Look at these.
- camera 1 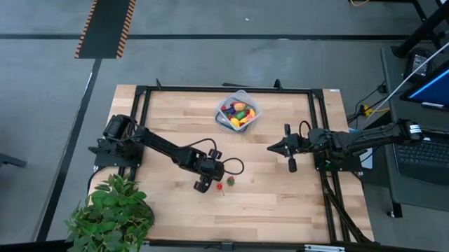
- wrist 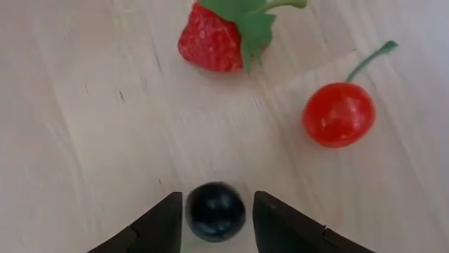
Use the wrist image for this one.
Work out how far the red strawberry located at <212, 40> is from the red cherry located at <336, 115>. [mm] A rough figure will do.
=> 53 mm
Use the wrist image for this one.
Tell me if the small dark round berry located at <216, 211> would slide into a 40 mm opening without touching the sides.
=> Yes
